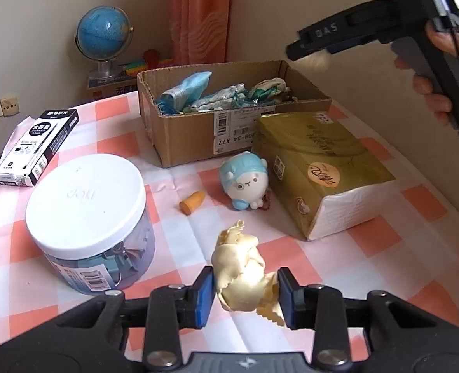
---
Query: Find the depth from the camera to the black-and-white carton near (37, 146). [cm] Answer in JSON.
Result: {"result_cm": 32.6}
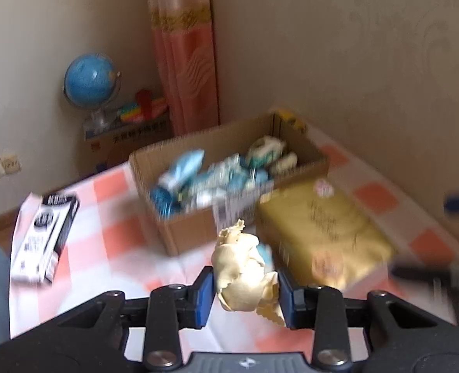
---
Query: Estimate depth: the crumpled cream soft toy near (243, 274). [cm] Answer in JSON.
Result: {"result_cm": 13.6}
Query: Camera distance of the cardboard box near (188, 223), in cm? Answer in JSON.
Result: {"result_cm": 29.8}
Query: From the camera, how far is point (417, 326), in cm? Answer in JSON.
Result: {"result_cm": 6.6}
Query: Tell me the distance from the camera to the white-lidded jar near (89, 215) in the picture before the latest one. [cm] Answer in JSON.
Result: {"result_cm": 18.3}
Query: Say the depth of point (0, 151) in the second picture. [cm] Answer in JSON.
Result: {"result_cm": 97.1}
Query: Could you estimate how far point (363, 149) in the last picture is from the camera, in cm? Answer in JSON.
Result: {"result_cm": 44.7}
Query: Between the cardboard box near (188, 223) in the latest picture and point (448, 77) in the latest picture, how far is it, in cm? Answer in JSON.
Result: {"result_cm": 35.7}
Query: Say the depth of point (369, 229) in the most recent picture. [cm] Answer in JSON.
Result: {"result_cm": 26.2}
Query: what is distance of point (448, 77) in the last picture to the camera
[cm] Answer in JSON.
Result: {"result_cm": 26.0}
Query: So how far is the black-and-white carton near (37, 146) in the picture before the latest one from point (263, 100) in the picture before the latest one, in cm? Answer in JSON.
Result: {"result_cm": 31.2}
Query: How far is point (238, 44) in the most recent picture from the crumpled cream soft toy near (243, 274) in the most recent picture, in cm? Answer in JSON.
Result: {"result_cm": 70.5}
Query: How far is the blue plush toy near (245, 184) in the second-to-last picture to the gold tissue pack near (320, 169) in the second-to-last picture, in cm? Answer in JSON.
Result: {"result_cm": 7.0}
